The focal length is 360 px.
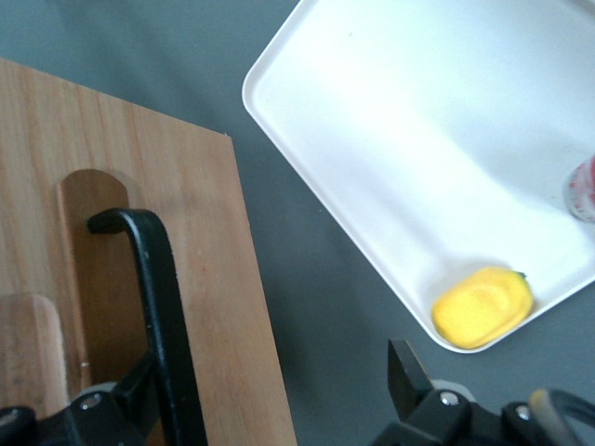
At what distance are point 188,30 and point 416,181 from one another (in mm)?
371

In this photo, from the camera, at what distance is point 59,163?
154 mm

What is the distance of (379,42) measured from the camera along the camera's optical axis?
35.1 centimetres

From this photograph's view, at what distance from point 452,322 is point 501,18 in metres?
0.259

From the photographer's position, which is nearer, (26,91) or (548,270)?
(26,91)

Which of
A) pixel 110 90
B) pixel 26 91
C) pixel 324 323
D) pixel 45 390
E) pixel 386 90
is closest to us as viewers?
pixel 45 390

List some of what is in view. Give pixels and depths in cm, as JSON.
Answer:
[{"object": "handle", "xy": [159, 297], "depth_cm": 11.8}]

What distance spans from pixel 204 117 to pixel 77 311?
377 mm

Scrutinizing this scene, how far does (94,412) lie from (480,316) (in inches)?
10.69

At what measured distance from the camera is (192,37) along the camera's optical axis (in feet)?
1.554

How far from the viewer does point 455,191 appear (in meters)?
0.320

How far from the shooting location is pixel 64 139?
15.9 cm

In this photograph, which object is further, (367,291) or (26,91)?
(367,291)

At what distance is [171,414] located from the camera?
0.109 m

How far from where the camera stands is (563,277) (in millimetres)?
280

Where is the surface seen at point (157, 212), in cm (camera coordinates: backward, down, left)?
(-18.6, -0.6, 7.5)

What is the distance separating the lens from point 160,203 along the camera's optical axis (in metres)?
0.189

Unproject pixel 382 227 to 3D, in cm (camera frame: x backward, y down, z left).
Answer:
(-35.3, 0.4, -8.0)
